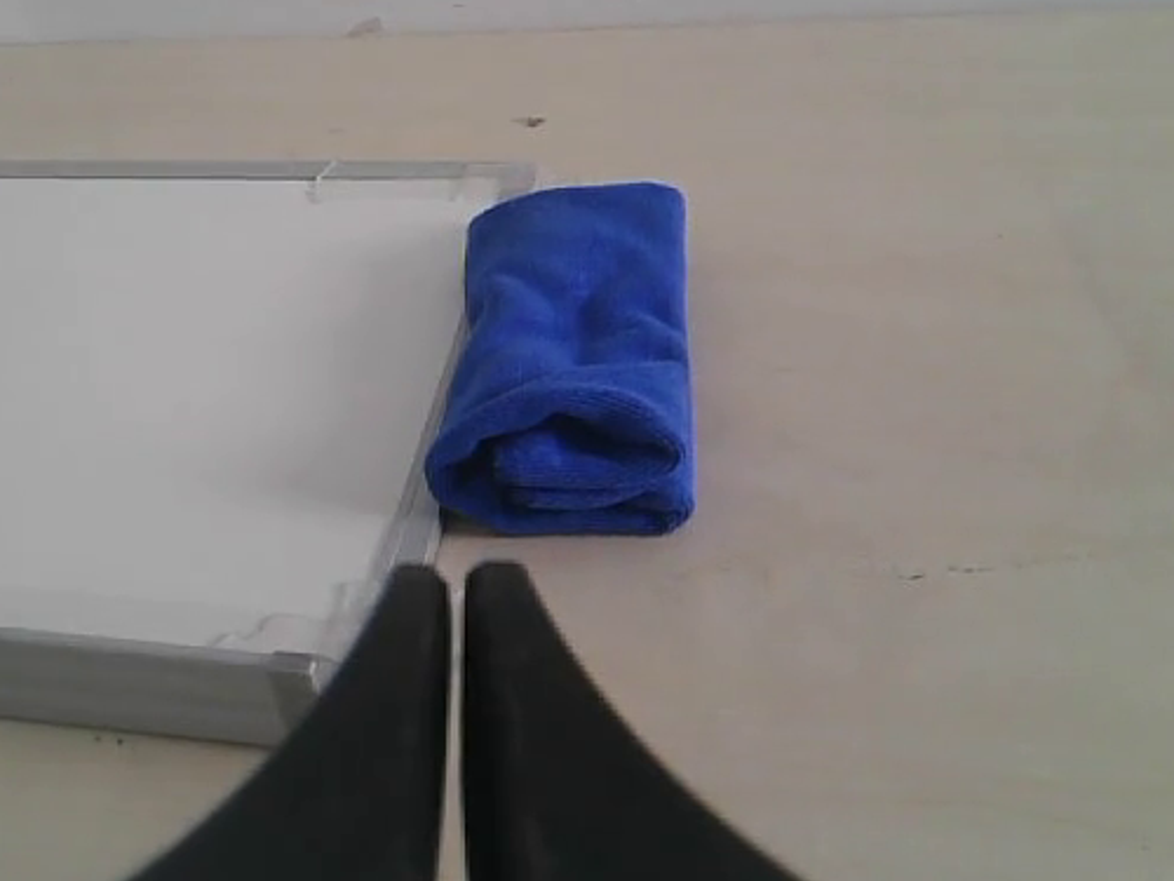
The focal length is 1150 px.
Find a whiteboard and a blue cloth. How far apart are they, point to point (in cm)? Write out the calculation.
Whiteboard: at (66, 424), depth ≈ 42.4 cm
Blue cloth: at (562, 435), depth ≈ 34.9 cm
Difference across the image ≈ 17.5 cm
Depth difference = 42.4 - 34.9 = 7.5 cm
Distance = sqrt(difference across the image^2 + depth difference^2) = sqrt(17.5^2 + 7.5^2) = 19.0 cm
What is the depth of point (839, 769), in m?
0.285
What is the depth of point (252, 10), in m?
0.708
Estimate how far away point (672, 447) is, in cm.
33.8
